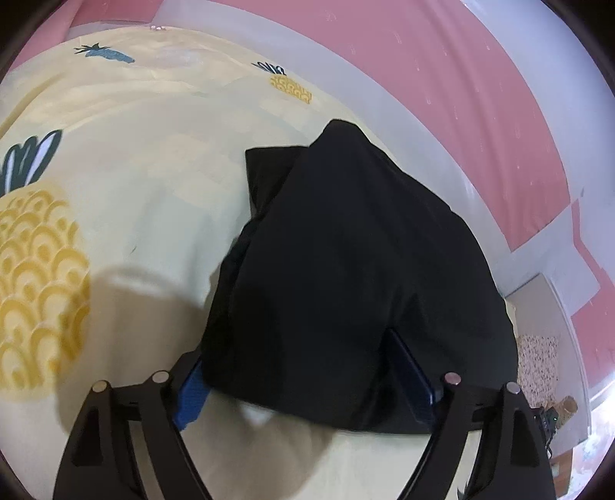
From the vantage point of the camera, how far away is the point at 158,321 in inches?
3.73

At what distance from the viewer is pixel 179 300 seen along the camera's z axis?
0.352ft

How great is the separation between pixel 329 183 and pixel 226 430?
0.15 metres

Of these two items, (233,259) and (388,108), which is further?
(388,108)

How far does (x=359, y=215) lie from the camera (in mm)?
142

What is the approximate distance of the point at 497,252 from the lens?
80.8 cm

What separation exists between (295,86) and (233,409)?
0.60m

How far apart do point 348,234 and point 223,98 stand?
0.29m

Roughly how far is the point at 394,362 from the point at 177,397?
9.3cm

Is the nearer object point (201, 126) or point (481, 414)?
point (481, 414)

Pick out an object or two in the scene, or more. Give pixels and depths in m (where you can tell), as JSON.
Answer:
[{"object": "black garment", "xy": [346, 269], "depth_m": 0.124}, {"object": "pale yellow bedsheet", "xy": [153, 212], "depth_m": 0.121}, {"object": "pink wall", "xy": [461, 77]}]

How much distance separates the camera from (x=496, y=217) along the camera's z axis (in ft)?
2.28

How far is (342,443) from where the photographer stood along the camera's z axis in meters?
0.12

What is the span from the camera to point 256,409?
0.334 ft

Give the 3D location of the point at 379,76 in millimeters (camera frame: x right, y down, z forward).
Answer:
(204, -515, 469)

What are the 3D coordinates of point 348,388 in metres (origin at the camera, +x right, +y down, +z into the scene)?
(0.021, 0.058, 0.101)

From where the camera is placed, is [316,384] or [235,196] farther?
[235,196]

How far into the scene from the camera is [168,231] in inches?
4.81
